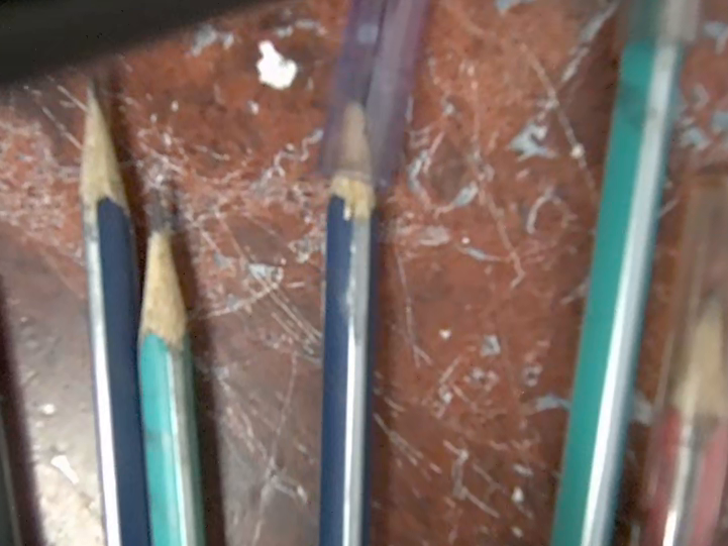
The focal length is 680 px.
**Question:** Distance from camera to the dark blue pencil at (347,419): does it exceed 4 centimetres?
**Answer:** Yep.

**Question:** Along the viewing direction, how far away is pixel (78,141)? A rough figure will do.
**Answer:** 10 centimetres.

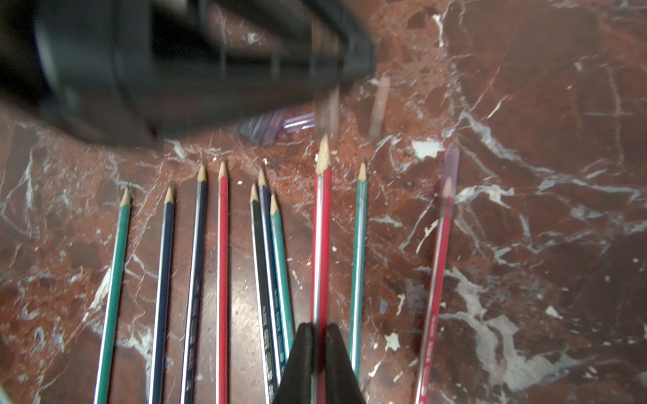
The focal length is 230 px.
**Question:** Distance from camera to the green pencil at (361,245): does it exceed 7 centimetres?
**Answer:** Yep.

**Question:** Along the viewing direction, how far away is pixel (408,231)? A rough figure will do.
**Answer:** 16 centimetres.

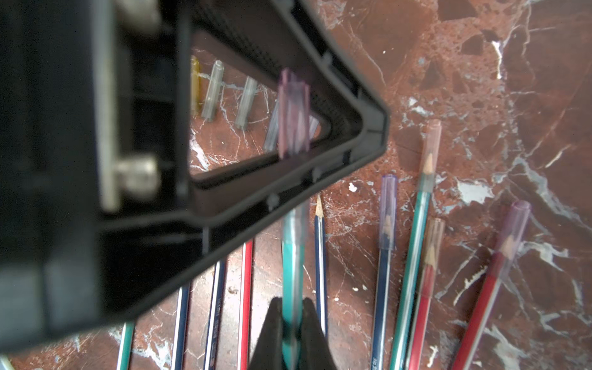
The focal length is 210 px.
**Question:** Distance from camera to the teal pencil at (289,257): does it exceed 17 centimetres?
**Answer:** Nope.

**Question:** Along the viewing direction, how far away is pixel (541,105)? A rough figure will do.
**Answer:** 15 centimetres.

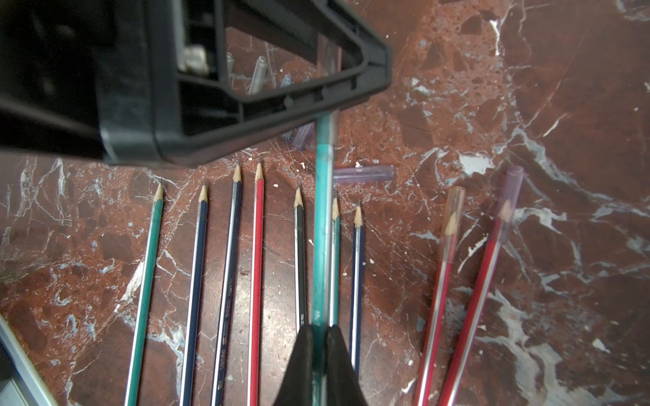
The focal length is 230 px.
**Question:** Distance from camera to the green pencil at (323,228): does it exceed 20 centimetres?
**Answer:** Nope.

**Question:** Along the viewing direction, how far away is the table at (527,105)? A rough figure will do.
**Answer:** 16 centimetres.

